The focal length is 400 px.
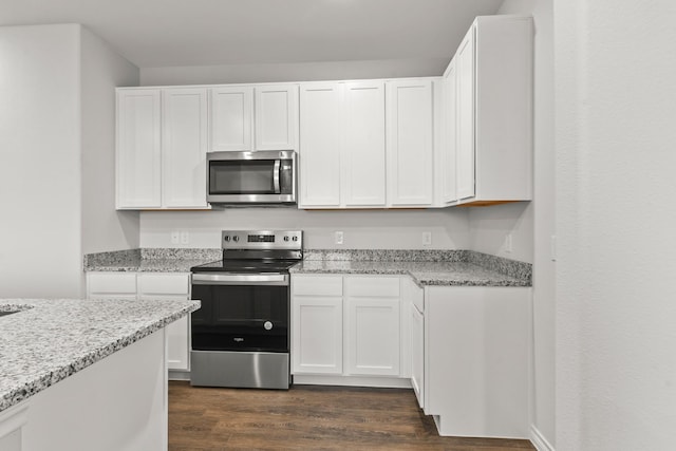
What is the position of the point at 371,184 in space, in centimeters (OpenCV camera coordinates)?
(27, -33, 326)

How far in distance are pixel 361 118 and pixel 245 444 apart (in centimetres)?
241

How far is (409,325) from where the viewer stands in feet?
9.69

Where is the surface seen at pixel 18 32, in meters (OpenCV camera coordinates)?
(-2.40, -1.45, 3.03)

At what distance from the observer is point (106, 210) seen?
3.29 m

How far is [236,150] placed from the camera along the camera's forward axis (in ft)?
11.0

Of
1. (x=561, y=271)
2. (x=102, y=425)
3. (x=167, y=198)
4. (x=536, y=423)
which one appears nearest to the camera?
(x=561, y=271)

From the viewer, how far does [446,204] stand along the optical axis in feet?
10.1

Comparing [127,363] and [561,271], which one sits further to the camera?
[127,363]

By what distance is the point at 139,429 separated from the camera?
1.36m

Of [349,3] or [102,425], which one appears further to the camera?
[349,3]

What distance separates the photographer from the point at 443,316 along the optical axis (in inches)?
92.4

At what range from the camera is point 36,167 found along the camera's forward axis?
118 inches

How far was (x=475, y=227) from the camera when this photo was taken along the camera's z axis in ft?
10.8

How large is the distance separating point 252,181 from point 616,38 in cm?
279

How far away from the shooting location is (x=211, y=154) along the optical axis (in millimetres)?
3271

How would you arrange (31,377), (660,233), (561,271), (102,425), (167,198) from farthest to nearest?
(167,198) → (102,425) → (561,271) → (31,377) → (660,233)

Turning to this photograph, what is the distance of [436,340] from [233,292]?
1516 millimetres

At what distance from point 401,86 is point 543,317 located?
6.59ft

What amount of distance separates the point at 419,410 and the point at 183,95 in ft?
9.94

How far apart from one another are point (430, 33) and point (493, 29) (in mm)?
991

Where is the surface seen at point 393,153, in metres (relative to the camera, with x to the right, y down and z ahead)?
(0.44, -0.57, 3.23)

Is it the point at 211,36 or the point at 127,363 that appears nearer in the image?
the point at 127,363
